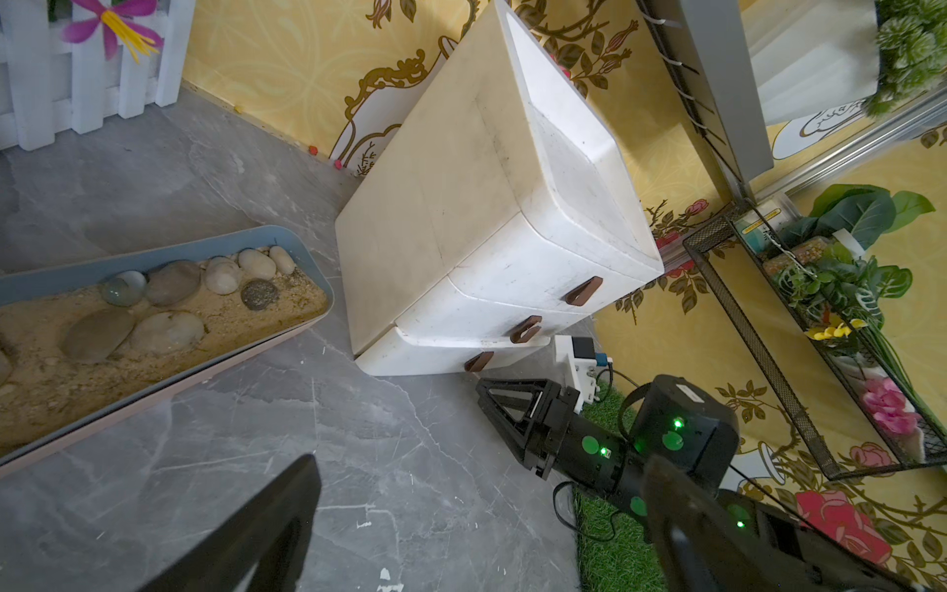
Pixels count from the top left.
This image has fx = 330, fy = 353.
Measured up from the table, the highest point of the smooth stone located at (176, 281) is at 3.6 cm.
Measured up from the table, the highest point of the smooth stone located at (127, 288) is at 3.4 cm.
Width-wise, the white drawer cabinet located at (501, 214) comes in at 34.2 cm.
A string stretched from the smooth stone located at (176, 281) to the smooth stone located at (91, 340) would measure 5.5 cm.
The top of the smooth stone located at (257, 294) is 3.7 cm above the table.
